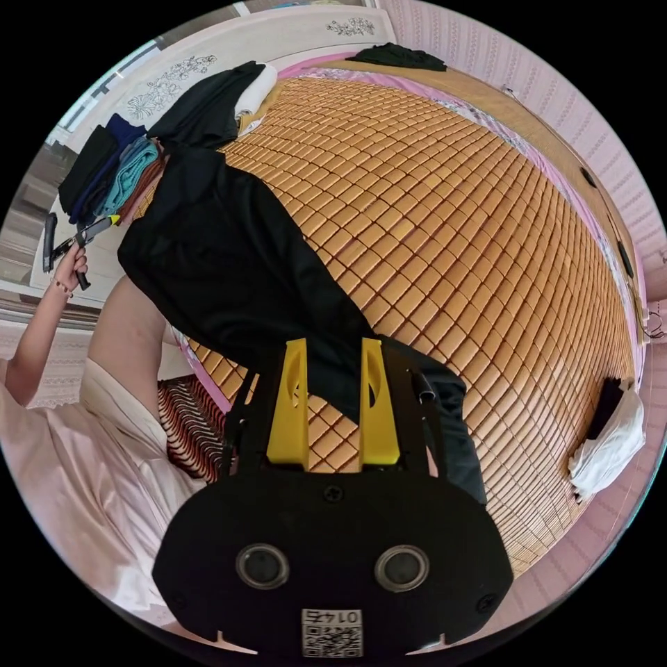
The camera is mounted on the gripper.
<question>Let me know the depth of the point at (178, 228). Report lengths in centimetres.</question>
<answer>26.4 cm</answer>
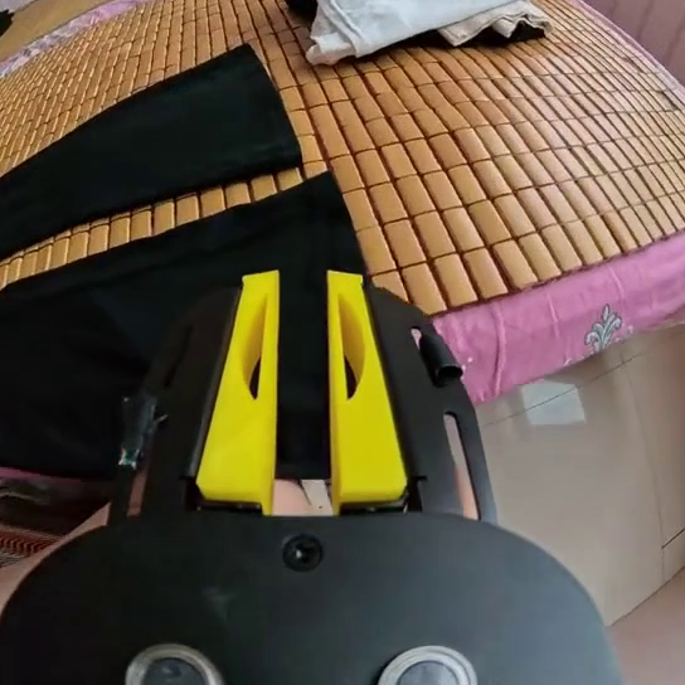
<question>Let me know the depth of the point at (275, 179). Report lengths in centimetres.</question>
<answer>27.7 cm</answer>
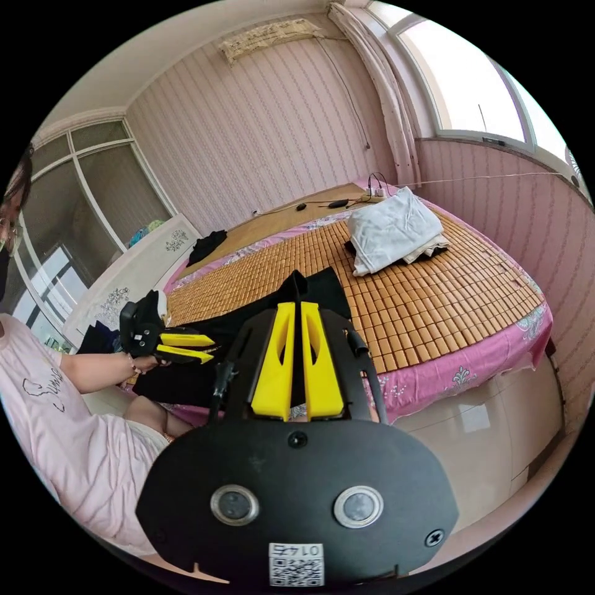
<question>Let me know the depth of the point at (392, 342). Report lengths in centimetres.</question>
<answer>34.5 cm</answer>
